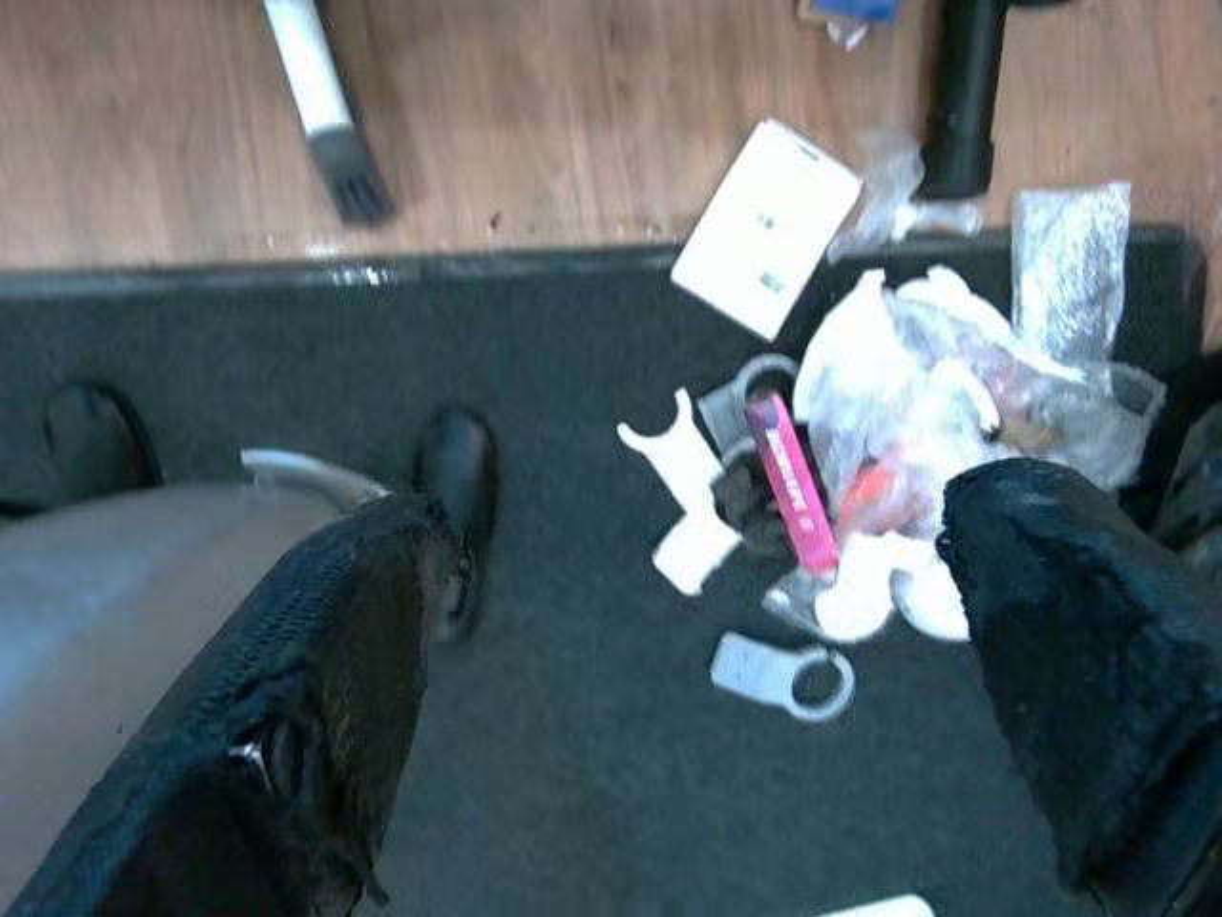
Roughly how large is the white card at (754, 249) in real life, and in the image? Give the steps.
Real size ≈ 15.3 cm
Edge pixels: (718, 311), (814, 148)
Apparent size = √((814 - 718)² + (311 - 148)²) = 189 px
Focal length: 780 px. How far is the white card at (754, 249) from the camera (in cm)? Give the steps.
Depth = focal length × real size / apparent size = 780 × 15.3 / 189 = 63.1 cm
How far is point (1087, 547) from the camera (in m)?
0.071
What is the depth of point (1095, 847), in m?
0.069
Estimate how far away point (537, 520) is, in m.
0.685
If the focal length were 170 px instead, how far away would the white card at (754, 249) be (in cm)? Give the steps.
Depth = focal length × real size / apparent size = 170 × 15.3 / 189 = 13.8 cm
